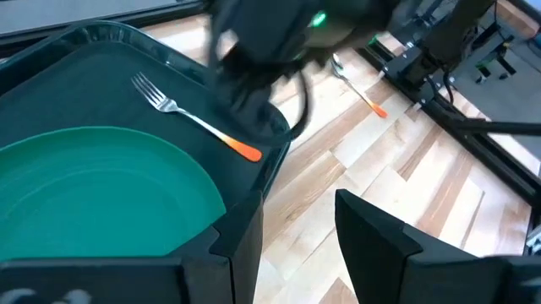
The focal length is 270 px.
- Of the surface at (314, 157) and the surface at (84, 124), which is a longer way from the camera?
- The surface at (314, 157).
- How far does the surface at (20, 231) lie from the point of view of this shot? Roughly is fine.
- About 251 millimeters.
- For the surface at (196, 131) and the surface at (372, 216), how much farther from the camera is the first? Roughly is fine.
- About 305 millimeters.
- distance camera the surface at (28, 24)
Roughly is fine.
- About 368 millimeters.
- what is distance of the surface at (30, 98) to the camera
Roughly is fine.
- About 330 millimeters.
